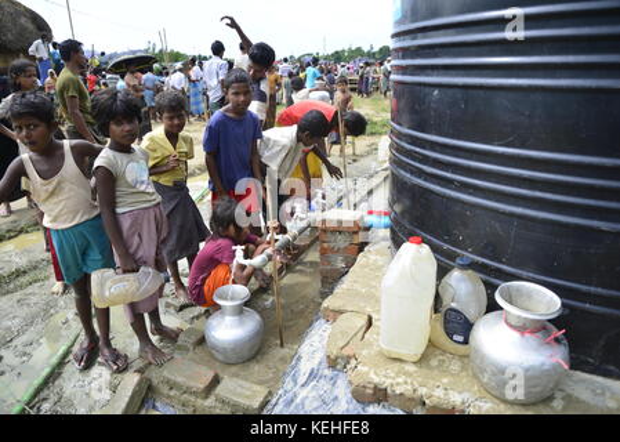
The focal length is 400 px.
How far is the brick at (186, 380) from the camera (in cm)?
227.7
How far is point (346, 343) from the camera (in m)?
1.943
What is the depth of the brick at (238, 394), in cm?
215.4
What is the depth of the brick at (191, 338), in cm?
260.7
